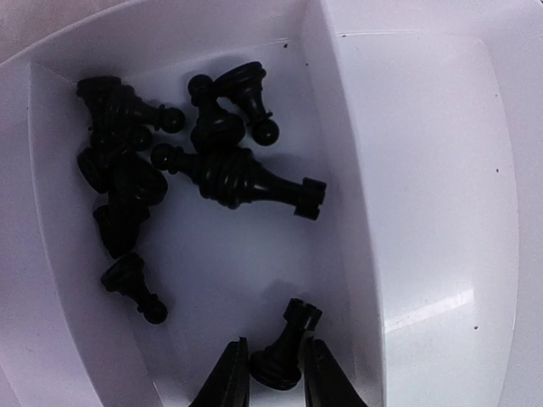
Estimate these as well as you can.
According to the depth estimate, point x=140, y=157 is 9 cm from the camera.
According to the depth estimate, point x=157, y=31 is 7 cm from the camera.
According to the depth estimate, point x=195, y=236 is 9 cm from the camera.
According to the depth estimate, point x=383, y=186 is 9 cm from the camera.
